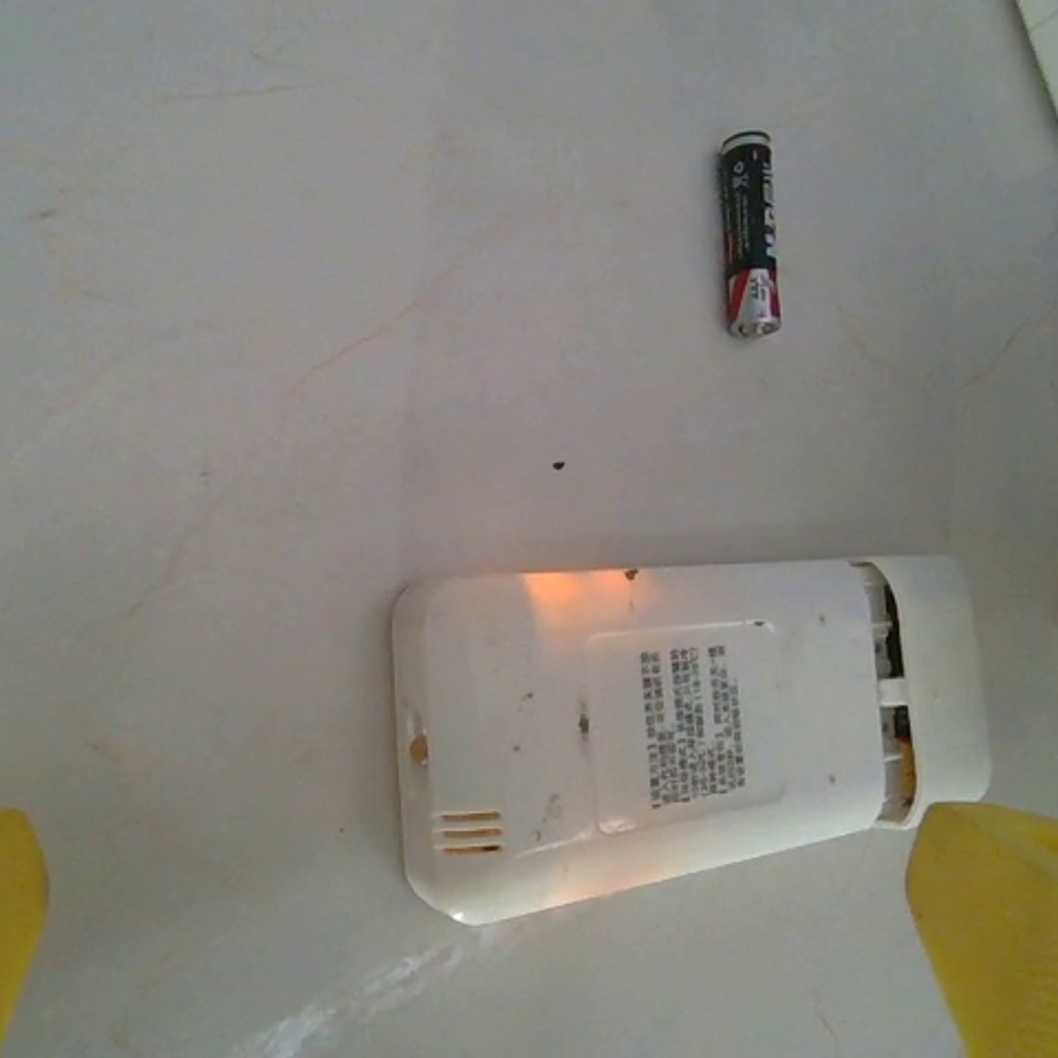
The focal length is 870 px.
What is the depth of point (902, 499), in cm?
20.3
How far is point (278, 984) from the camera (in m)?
0.132
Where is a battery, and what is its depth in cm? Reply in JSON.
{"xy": [746, 159], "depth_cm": 18.4}
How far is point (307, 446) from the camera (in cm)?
14.3
